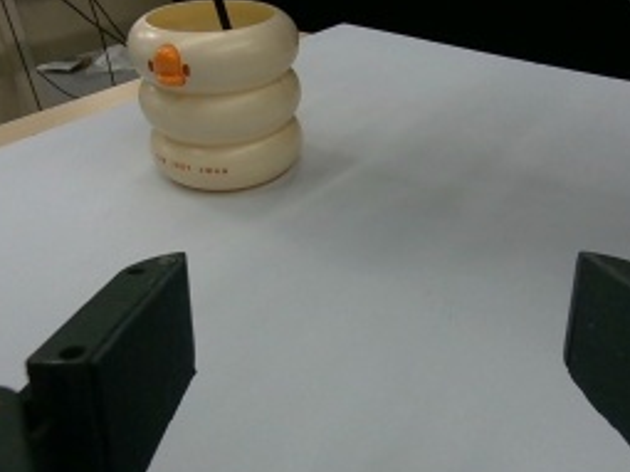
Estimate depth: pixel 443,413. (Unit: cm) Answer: 21.2 centimeters
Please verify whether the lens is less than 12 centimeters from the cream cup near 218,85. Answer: no
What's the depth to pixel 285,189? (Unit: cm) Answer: 35.7 centimeters
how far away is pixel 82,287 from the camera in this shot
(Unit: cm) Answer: 28.0 centimeters
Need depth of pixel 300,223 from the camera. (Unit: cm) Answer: 32.3 centimeters
